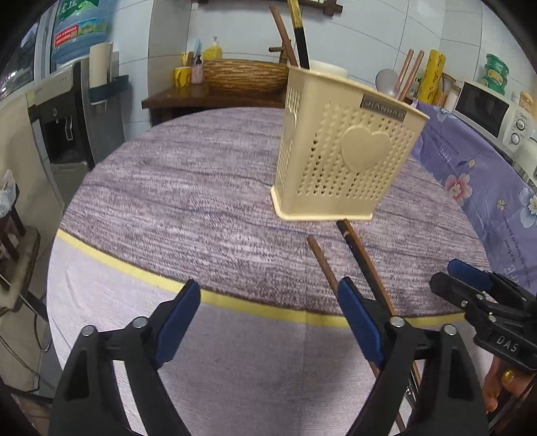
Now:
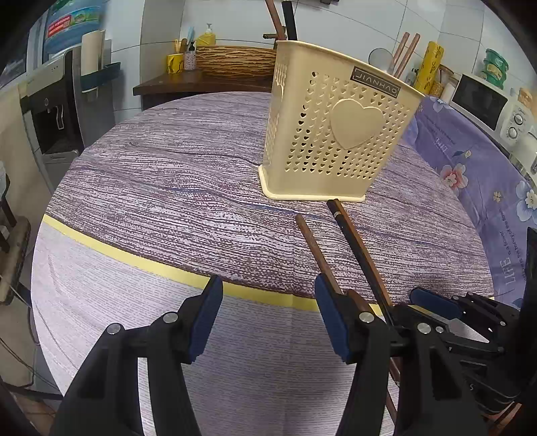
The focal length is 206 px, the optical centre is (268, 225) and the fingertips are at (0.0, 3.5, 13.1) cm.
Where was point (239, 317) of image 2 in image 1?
[257, 332]
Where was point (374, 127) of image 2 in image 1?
[381, 151]
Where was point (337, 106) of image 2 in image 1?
[347, 132]
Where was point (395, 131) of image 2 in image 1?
[401, 153]
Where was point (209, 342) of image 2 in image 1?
[230, 356]
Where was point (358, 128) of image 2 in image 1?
[366, 152]
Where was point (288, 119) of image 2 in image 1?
[301, 146]
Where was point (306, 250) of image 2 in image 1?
[318, 270]
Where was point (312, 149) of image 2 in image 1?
[323, 173]
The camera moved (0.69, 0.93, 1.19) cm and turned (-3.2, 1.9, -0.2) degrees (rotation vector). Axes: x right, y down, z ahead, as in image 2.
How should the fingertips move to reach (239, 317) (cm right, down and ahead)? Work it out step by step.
Same point in image 1: (257, 332)
Lens distortion: too large to triangulate
Depth by eye: about 13.3 cm
Right of the camera: about -2.1 cm
Down from the camera: about 6.4 cm
From the fingertips = (right, down, depth) - fingertips = (-2.1, 6.4, 13.3) - (0.0, 3.5, 13.1) = (-2.1, 2.9, 0.2) cm
Between the fingers? no
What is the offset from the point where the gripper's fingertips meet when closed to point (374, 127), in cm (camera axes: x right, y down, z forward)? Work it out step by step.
Same point in image 1: (381, 151)
Lens distortion: too large to triangulate
Depth by eye: about 15.8 cm
Right of the camera: about 9.8 cm
Down from the camera: about -9.0 cm
From the fingertips = (right, down, depth) - fingertips = (9.8, -9.0, 15.8) - (0.0, 3.5, 13.1) = (9.8, -12.5, 2.7) cm
Between the fingers? no
